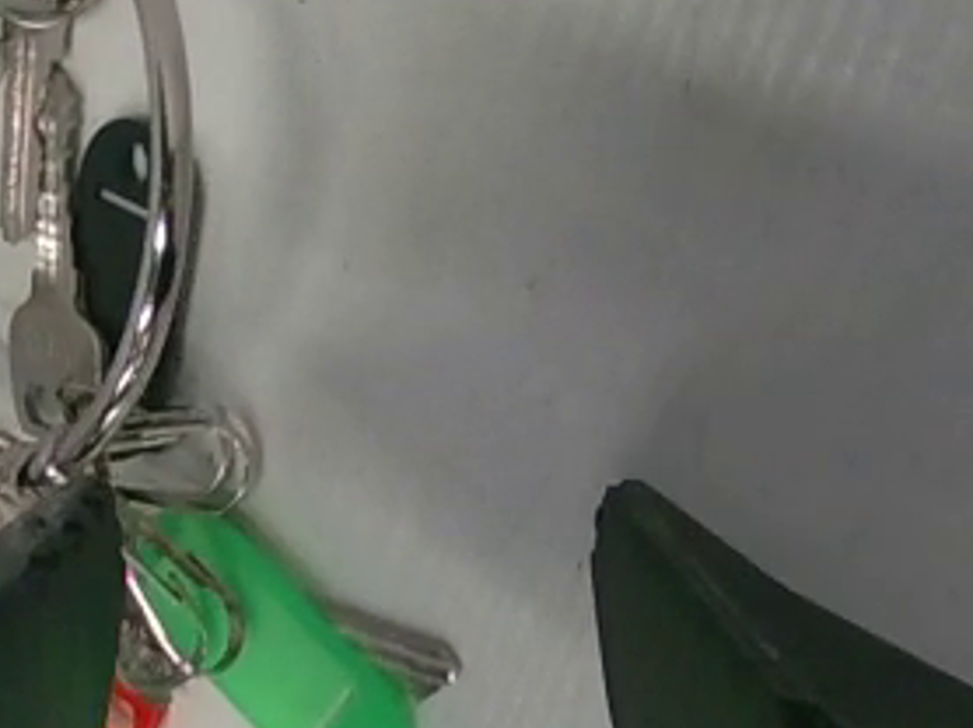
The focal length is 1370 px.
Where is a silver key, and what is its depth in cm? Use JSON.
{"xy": [54, 341], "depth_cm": 19.3}
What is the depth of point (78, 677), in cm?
12.7
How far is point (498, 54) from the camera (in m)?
0.151
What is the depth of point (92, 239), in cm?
19.0
